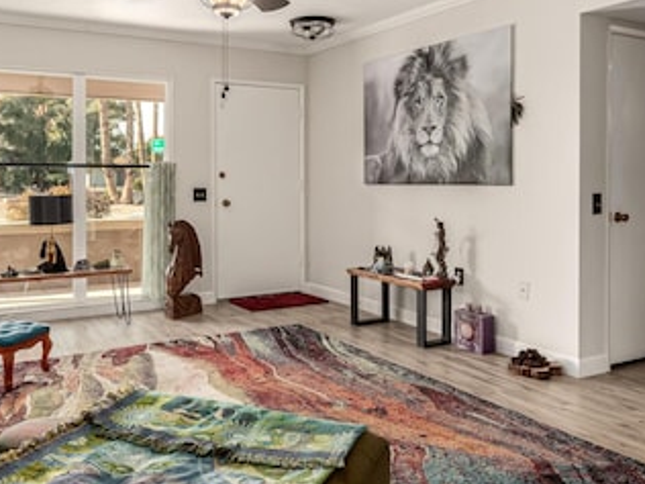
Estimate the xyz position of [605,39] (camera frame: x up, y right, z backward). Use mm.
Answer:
(1276, 1753, -4069)

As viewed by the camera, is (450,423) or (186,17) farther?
(186,17)

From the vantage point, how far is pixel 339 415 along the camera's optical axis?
3386mm

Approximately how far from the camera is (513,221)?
450 cm

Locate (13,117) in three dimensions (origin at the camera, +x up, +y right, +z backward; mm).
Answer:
(1046, -2605, -5089)

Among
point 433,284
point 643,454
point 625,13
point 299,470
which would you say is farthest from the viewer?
point 433,284

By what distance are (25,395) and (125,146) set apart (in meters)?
2.72

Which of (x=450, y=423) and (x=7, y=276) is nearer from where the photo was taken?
(x=450, y=423)

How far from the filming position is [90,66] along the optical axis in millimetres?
5374

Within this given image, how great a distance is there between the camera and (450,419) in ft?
11.1

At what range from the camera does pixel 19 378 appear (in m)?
3.80

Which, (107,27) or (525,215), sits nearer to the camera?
(525,215)

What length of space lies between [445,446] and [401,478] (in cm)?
41

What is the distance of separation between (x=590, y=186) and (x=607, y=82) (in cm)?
67

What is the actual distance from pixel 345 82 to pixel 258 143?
1.06 metres

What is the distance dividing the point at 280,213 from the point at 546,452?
3946mm

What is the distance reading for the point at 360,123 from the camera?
5.85 m

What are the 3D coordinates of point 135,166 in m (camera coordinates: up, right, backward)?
(0.69, -1.71, -5.65)

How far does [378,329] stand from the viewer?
5248 millimetres

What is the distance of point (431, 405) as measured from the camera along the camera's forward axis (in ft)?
11.7

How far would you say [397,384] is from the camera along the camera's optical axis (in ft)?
12.8

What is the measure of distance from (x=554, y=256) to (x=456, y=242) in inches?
33.2

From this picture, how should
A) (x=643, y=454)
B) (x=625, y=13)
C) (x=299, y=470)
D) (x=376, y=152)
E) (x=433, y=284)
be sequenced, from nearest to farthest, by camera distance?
1. (x=299, y=470)
2. (x=643, y=454)
3. (x=625, y=13)
4. (x=433, y=284)
5. (x=376, y=152)
